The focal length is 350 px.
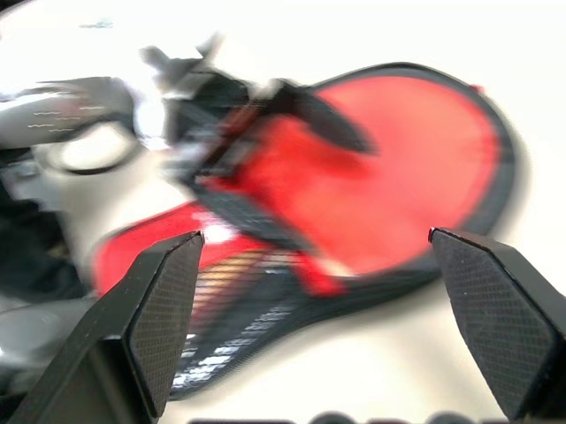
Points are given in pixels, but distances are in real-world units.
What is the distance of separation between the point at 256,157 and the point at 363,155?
0.227 feet

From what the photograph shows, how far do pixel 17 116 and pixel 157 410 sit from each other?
0.828 ft

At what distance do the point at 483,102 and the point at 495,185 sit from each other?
6.6cm

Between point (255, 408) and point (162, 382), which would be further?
point (255, 408)

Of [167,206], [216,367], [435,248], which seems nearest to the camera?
[435,248]

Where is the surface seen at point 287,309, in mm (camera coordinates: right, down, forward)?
(5, 51, 184)

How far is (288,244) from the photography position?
19.1 cm

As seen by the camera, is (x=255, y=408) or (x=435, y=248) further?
(x=255, y=408)

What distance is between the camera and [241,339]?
0.182 meters

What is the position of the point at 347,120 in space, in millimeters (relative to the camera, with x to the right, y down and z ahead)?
(42, -56, 213)

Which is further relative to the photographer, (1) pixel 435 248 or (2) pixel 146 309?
(1) pixel 435 248

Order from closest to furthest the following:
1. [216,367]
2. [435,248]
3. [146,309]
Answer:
[146,309]
[435,248]
[216,367]

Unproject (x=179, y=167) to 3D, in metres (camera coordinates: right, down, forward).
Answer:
(-0.058, -0.027, 0.206)

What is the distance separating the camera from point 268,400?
190 mm

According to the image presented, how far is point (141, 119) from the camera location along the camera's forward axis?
0.233m

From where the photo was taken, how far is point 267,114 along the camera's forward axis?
0.714ft

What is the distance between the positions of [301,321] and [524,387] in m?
0.128

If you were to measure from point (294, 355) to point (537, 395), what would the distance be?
14.9 centimetres

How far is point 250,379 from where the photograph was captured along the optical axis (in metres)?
0.196

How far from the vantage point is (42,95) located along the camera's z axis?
234 millimetres

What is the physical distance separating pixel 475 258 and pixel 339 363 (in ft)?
0.429

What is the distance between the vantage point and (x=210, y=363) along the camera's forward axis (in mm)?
180

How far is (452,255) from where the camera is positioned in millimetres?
93
